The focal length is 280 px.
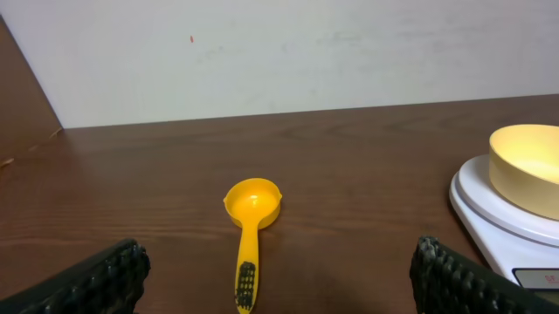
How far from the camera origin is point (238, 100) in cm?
60.6

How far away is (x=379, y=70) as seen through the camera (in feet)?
1.870

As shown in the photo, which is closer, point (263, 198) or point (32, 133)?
point (263, 198)

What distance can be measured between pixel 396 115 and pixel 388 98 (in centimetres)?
6.6

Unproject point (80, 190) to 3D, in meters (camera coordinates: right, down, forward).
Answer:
(-0.304, 0.051, 0.423)

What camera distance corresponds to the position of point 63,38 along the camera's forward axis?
21.42 inches

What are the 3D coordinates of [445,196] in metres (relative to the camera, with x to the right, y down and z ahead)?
(0.199, 0.048, 0.344)

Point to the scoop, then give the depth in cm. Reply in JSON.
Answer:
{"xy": [249, 235], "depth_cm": 30.0}

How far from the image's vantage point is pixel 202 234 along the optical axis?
0.326 m

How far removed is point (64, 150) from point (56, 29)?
0.232m

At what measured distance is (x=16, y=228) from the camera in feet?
1.187

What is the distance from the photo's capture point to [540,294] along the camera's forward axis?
217mm

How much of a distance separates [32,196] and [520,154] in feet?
2.135

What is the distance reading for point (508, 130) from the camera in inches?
12.24

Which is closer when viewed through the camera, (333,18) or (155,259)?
(155,259)

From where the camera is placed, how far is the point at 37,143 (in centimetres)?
58.6

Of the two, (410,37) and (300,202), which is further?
(410,37)

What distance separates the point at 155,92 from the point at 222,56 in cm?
16.8
